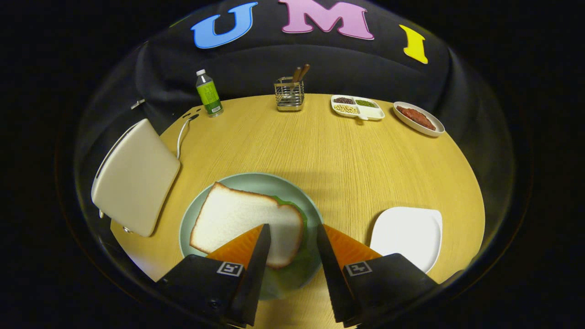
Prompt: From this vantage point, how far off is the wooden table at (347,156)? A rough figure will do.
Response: Looks like 27 cm.

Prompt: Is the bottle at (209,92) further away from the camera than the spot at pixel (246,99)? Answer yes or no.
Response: No.

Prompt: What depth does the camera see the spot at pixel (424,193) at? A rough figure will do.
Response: That's 19 cm.

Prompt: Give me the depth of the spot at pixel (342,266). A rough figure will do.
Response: Approximately 8 cm.

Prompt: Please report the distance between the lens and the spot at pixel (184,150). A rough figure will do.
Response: The depth is 33 cm.

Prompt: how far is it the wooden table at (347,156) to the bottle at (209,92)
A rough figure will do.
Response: Around 49 cm.

